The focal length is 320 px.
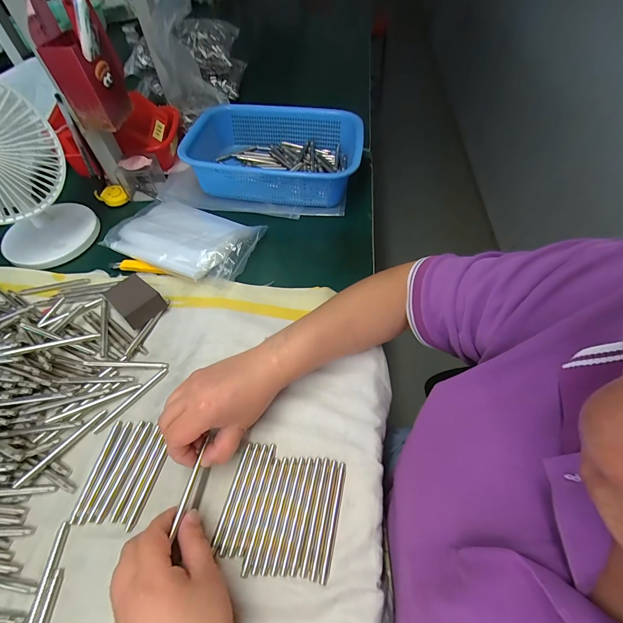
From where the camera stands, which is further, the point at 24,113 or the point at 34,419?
the point at 24,113

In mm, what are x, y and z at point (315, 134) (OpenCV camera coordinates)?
(7, -337, 607)

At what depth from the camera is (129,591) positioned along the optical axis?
221mm

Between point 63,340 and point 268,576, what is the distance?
1.150 ft

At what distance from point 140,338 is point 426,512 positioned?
1.200 feet

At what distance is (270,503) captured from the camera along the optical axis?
0.30m

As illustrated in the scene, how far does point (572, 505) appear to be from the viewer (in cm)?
16.8

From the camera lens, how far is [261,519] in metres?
0.29

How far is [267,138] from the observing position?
63.4 centimetres

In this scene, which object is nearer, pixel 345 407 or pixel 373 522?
pixel 373 522

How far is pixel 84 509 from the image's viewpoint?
30.3cm

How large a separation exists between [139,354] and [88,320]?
0.10 m

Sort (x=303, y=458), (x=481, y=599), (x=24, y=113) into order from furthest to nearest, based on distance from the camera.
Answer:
(x=24, y=113) > (x=303, y=458) > (x=481, y=599)

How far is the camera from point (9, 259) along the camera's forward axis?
1.585ft

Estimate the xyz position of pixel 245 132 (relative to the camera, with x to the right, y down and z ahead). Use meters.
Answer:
(-0.129, -0.354, 0.631)

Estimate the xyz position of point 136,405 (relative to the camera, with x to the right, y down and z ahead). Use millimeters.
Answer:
(-197, 105, 359)

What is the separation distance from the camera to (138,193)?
59.0 centimetres

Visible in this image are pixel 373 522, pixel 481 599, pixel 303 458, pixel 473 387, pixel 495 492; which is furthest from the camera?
pixel 303 458

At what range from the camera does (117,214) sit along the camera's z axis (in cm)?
55.9

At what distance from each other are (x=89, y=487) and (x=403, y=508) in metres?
0.30

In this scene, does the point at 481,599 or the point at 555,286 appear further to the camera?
the point at 555,286

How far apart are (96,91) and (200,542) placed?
21.92 inches

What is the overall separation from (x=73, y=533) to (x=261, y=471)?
0.18 meters
